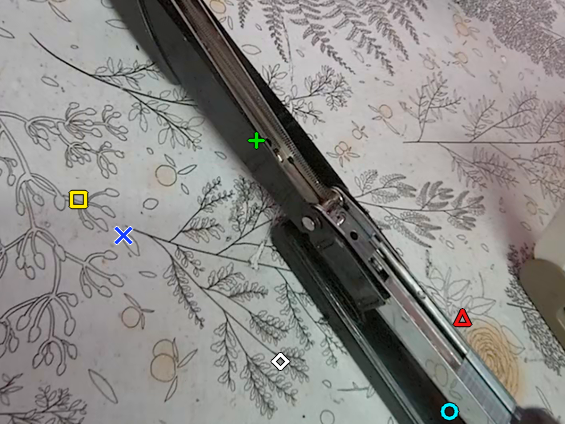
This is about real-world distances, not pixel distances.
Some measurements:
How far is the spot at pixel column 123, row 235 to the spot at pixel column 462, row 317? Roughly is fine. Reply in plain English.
I'd say 170 millimetres.

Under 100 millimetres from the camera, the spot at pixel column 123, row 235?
no

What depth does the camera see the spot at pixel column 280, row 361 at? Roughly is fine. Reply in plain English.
About 226 millimetres from the camera.

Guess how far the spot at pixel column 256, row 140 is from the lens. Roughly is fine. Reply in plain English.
226 millimetres, roughly.

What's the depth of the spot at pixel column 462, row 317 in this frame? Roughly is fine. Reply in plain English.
I'd estimate 280 millimetres.

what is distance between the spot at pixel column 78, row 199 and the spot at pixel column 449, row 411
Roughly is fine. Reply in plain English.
That's roughly 175 millimetres.

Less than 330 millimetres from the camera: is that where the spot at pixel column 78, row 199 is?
yes

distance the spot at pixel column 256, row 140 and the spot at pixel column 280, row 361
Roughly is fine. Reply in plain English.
My estimate is 84 millimetres.

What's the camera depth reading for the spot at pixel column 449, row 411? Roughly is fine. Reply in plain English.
Looks like 247 millimetres.

